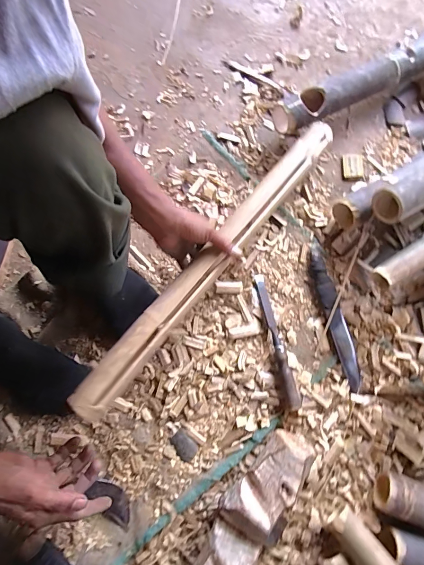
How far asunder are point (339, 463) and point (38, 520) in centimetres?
46.0

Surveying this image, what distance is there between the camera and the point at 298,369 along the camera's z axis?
0.61 metres

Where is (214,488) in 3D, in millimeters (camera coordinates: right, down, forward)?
(4, 340, 555)

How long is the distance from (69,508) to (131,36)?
0.92m

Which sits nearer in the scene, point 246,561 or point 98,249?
point 98,249

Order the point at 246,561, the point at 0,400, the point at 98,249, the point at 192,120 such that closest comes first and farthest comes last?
the point at 98,249
the point at 246,561
the point at 0,400
the point at 192,120

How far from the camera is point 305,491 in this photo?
0.55 m

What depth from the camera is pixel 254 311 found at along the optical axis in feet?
2.06

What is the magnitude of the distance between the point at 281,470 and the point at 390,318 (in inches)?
13.38

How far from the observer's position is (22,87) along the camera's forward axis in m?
0.17

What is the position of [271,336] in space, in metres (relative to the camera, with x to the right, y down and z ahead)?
(0.109, 0.099, 0.618)

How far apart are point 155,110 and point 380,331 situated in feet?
2.11

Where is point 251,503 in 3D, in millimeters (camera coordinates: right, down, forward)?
(61, 336, 509)

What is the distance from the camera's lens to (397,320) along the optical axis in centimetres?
63.5

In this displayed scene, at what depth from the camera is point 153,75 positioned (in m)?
0.75

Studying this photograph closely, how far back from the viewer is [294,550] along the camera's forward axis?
1.780ft

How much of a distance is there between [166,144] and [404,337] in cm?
61.1

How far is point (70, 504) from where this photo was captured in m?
0.42

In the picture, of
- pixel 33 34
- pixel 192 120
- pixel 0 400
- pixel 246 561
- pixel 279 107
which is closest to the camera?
pixel 33 34

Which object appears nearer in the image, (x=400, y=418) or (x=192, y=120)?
(x=400, y=418)

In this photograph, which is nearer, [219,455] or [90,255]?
[90,255]

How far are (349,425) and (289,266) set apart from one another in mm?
301

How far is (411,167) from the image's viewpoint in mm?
639
